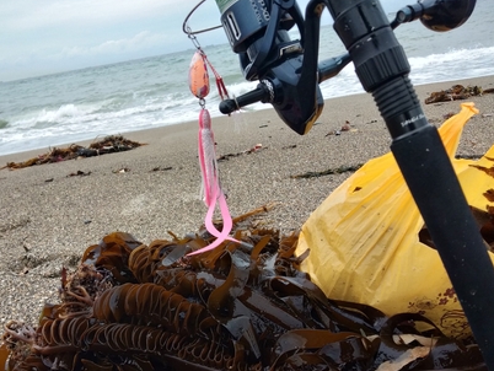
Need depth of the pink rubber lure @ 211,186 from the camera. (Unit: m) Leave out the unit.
0.444
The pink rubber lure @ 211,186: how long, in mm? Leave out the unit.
95
